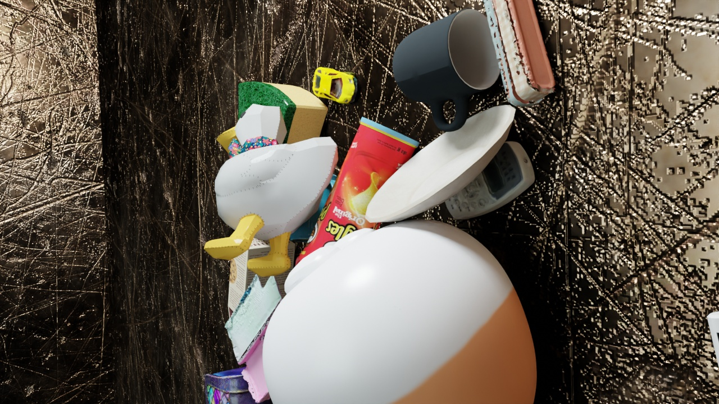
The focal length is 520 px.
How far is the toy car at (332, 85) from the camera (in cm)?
79.9
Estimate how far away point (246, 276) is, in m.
0.94
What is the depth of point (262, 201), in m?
0.66
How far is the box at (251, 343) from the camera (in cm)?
85.8
